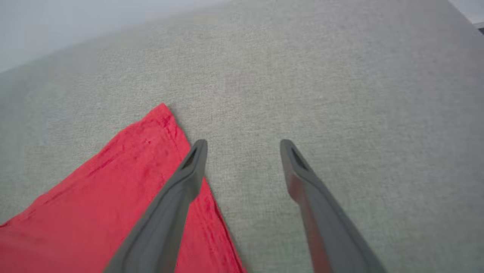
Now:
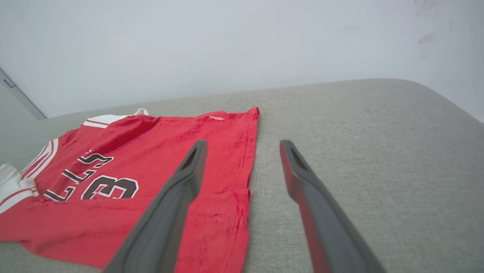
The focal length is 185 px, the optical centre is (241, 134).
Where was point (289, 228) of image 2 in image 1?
[233, 195]
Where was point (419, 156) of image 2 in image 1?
[394, 89]
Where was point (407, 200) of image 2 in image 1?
[368, 149]
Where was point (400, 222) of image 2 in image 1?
[356, 176]
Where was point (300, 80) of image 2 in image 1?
out of view
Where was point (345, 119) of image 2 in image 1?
[312, 43]
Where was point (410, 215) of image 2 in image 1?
[369, 168]
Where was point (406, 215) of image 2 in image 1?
[364, 167]
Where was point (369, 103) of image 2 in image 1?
[347, 15]
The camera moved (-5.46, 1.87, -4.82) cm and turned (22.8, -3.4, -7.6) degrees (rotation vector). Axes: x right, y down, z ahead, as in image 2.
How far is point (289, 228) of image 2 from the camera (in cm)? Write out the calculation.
In image 1: (233, 195)
Lens distortion: small
Without the rotation = (233, 195) rotated by (-22.8, 3.4, 7.6) degrees = (228, 293)
Parallax in y = 293 − 228 = 65 px
Pixels from centre = 293 − 134 = 159 px
Depth = (focal length × move down − pixels from centre × move ahead) / parallax = (185 × 1.87 − 159 × (-4.82)) / 65 = (345.95 − (-766.38)) / 65 = 1112.33 / 65 = 17.1 cm
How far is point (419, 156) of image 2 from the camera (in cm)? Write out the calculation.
In image 1: (394, 89)
Lens distortion: too large to triangulate
Depth by eye ≈ 21.1 cm
